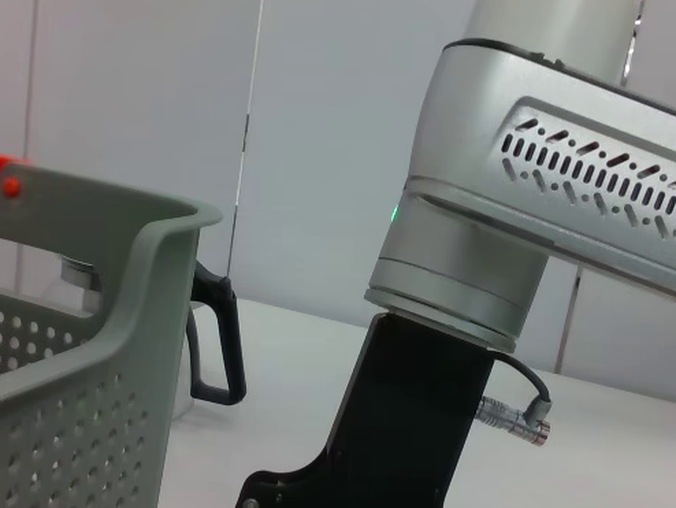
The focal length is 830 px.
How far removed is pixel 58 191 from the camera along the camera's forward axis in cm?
37.6

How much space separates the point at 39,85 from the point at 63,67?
31 mm

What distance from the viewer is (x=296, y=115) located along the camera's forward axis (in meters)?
0.925

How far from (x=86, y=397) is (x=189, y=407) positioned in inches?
14.06

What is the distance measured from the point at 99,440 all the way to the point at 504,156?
0.529 ft

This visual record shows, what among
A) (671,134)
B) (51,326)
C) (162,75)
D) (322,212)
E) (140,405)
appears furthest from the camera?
(322,212)

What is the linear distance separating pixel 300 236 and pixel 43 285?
369 millimetres

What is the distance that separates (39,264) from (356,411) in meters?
0.409

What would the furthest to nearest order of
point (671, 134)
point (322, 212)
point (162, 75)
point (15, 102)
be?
point (322, 212) > point (162, 75) > point (15, 102) > point (671, 134)

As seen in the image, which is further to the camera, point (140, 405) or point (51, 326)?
point (51, 326)

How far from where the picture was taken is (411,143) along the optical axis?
893 millimetres

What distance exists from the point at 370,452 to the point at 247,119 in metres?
0.695

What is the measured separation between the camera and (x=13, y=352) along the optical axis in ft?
1.286

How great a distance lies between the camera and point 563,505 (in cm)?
55.9

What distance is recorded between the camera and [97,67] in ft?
2.157

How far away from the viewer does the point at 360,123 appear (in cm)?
90.5

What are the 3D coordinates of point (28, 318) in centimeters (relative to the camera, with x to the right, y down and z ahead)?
(-14.5, 3.0, 38.8)

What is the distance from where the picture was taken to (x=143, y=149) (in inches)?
29.36

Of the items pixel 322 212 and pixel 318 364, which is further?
pixel 322 212

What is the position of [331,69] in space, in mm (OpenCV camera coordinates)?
(-7, -199, 907)

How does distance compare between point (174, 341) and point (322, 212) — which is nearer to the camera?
point (174, 341)

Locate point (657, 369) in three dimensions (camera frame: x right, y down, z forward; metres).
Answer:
(0.320, 0.116, 0.848)

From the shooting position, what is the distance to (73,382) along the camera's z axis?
25.5 cm
